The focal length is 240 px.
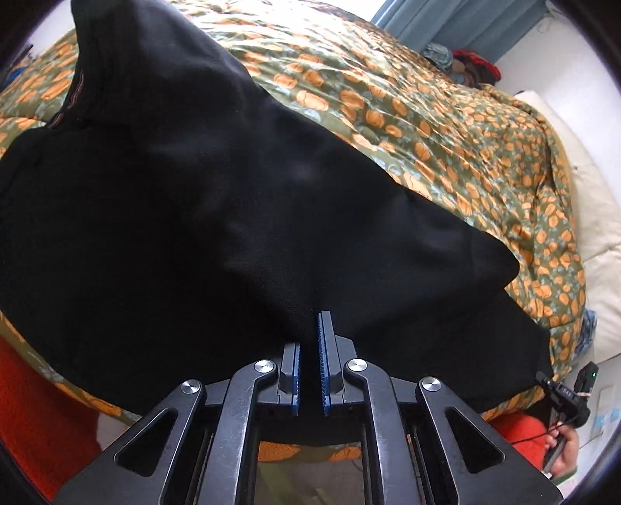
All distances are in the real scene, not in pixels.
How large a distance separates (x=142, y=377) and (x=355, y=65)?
0.612 meters

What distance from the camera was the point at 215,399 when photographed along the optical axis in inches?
2.59

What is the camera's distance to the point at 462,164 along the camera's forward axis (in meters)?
0.416

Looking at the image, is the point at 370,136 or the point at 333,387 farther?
the point at 370,136

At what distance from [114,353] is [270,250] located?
106 millimetres

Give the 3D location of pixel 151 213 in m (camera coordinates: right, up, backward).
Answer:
(-0.094, 0.027, -0.122)

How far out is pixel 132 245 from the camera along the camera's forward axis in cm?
11.2

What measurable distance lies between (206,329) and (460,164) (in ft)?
1.771

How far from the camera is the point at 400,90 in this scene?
494 millimetres

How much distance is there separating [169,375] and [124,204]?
105 millimetres

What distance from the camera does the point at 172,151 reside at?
0.409 ft

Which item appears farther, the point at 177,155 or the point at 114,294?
the point at 177,155

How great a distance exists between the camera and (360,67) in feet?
1.358

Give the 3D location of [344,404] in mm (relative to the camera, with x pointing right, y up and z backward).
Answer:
(12, -47, -66)

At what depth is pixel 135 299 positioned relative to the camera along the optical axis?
0.342 feet

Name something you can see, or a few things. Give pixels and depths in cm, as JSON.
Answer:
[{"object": "green quilt", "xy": [446, 148], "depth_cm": 39.7}]

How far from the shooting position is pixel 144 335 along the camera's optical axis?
100 millimetres

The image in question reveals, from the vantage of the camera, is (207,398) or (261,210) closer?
(207,398)
